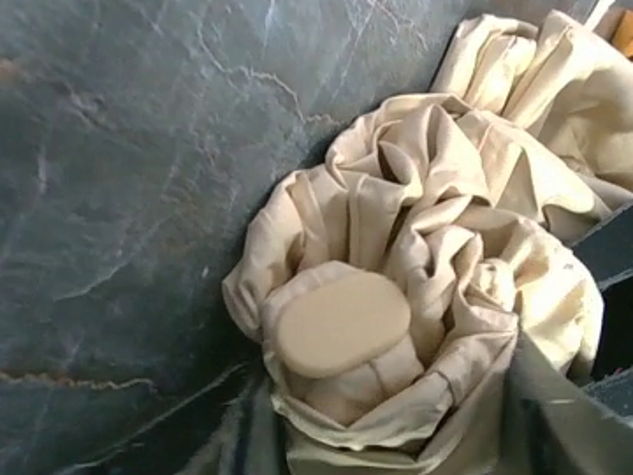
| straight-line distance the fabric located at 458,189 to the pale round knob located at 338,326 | 4 cm |
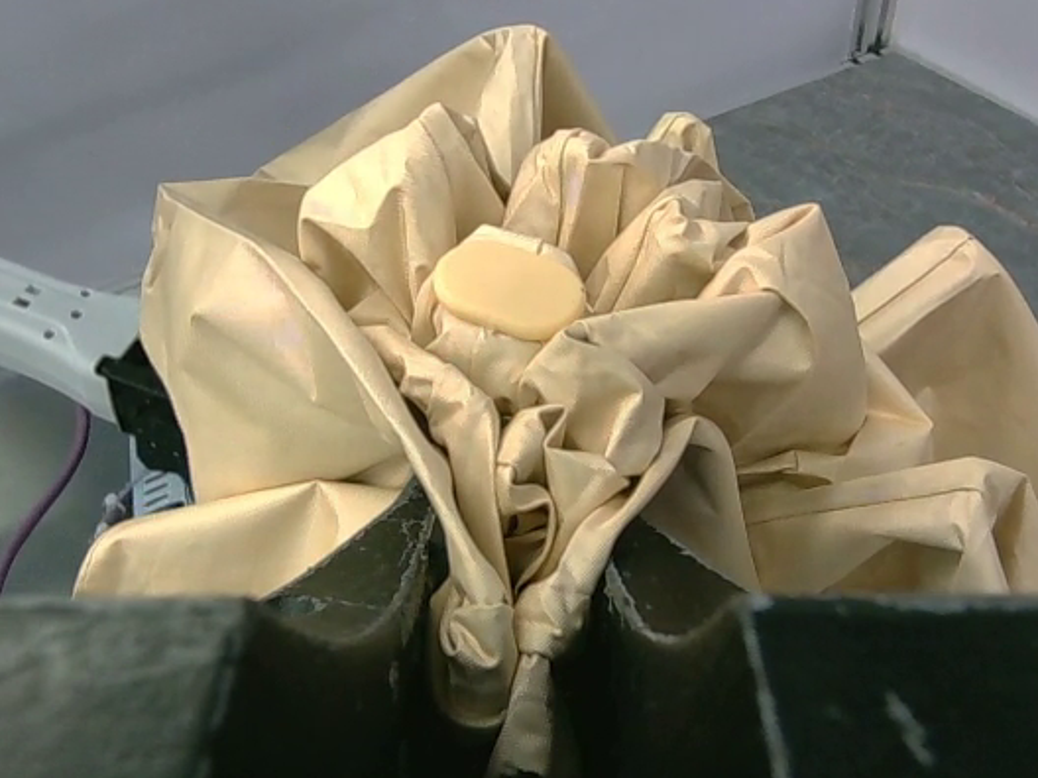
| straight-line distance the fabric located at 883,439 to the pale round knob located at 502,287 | 7 cm |
